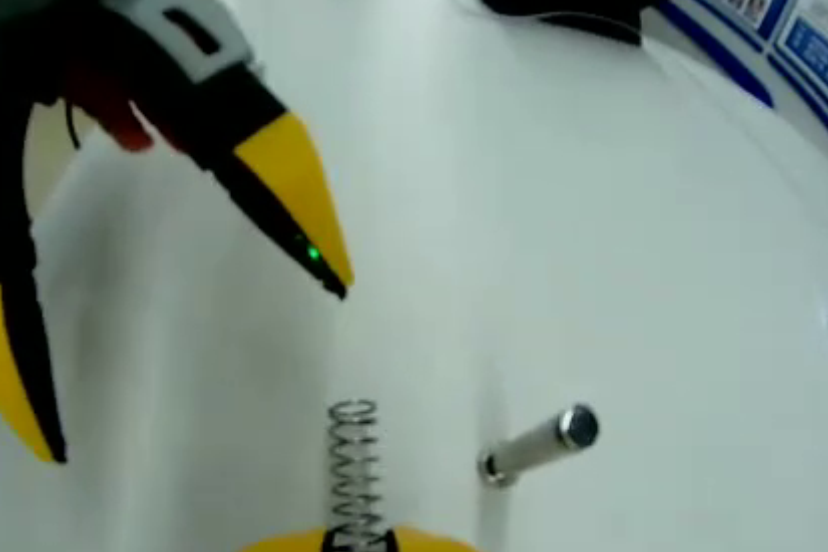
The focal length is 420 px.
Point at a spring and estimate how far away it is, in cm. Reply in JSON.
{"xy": [351, 418], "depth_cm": 13.9}
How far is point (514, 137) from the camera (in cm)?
22.3
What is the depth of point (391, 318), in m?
0.16
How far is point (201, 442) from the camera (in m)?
0.14
